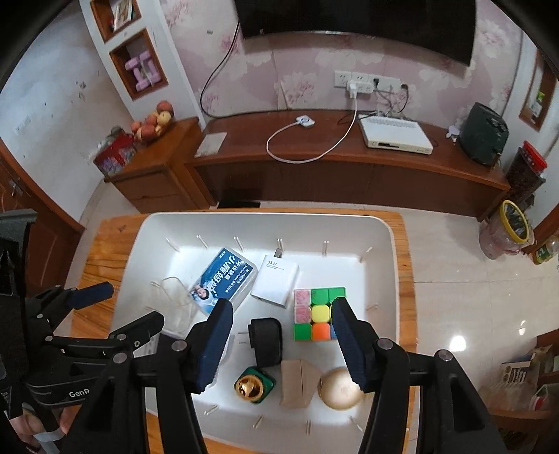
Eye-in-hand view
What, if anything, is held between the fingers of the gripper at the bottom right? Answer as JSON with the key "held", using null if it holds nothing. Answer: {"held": null}
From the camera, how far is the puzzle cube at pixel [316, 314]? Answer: The puzzle cube at pixel [316, 314] has a depth from the camera of 7.9 inches.
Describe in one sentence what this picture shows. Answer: Two black robotic grippers reach over a white bin of small household items on a wooden table, in a room with a long wooden cabinet and a wall-mounted screen.
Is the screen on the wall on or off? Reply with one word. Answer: Off
